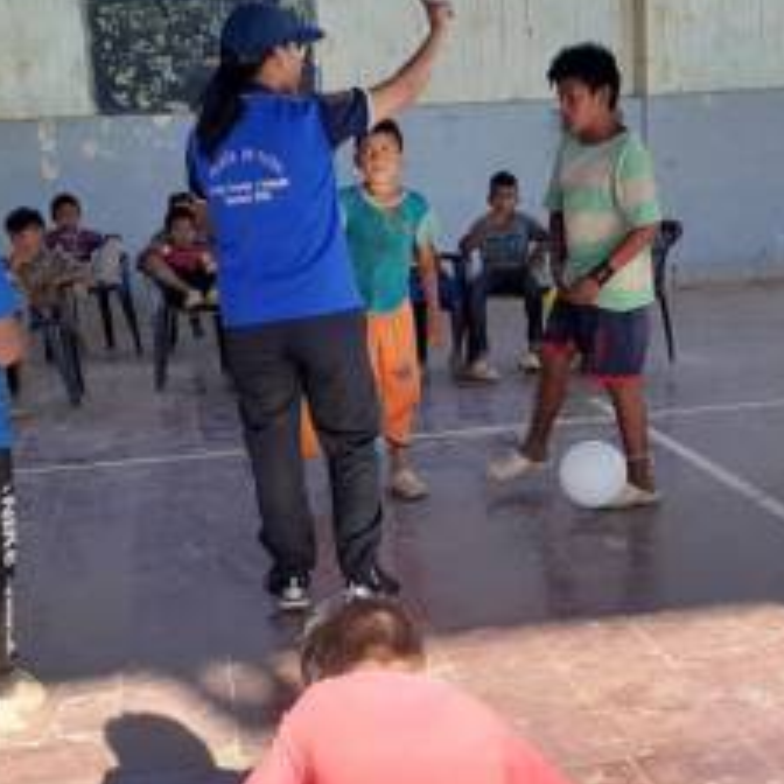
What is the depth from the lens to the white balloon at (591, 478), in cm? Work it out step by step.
Edges: (556, 474), (627, 474)
Real span parallel to the image plane ≈ 26.9 cm
Apparent span = 627 − 556 = 71 px
Focal length ≈ 1460 px
Distance = focal length × real span ÷ apparent span = 1460 × 26.9 ÷ 71 = 553.2 cm
